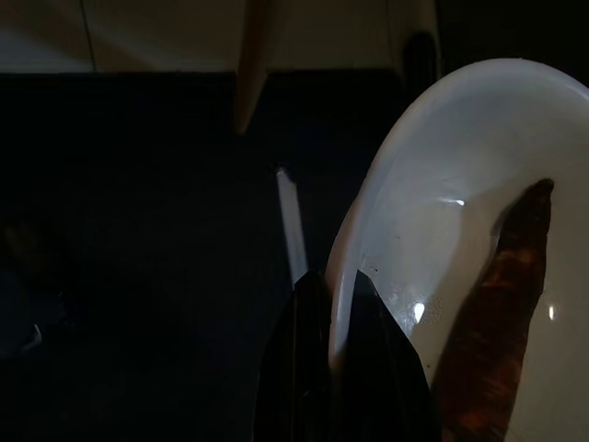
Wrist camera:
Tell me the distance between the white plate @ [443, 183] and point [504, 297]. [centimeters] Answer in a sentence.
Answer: I get 4.5 cm.
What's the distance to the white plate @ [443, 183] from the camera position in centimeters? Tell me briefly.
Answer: Roughly 13.1 cm.
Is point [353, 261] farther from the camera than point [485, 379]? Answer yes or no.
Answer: No
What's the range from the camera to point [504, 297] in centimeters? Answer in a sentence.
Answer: The depth is 12.8 cm.
